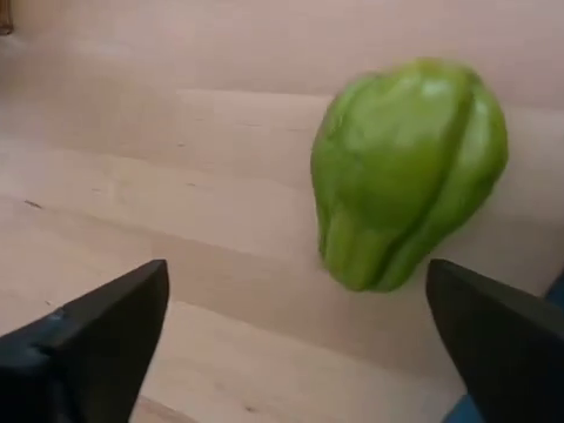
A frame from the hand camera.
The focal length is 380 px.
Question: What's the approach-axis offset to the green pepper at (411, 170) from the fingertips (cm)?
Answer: 4 centimeters

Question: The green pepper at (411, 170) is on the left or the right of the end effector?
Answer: right

